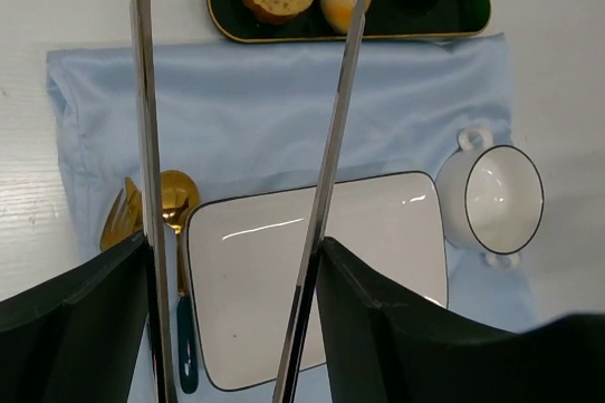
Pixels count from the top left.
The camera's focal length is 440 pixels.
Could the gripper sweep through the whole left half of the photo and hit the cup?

no

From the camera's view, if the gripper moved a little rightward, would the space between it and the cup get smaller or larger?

smaller

